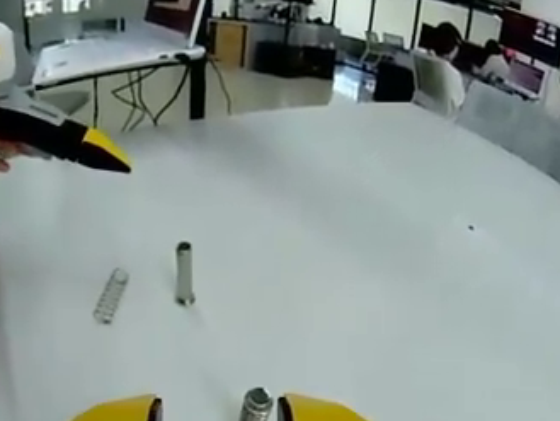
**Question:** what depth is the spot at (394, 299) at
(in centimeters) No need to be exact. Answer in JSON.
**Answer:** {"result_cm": 33}

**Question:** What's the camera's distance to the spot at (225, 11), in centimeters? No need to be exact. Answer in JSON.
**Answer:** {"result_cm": 517}

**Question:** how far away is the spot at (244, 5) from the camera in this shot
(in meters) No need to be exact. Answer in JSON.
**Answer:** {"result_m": 5.05}

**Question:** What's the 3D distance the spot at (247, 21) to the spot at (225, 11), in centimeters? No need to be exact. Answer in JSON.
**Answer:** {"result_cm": 71}

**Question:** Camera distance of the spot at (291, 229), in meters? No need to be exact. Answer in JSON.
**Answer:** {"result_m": 0.41}

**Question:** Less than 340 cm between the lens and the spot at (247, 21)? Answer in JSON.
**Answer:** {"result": false}

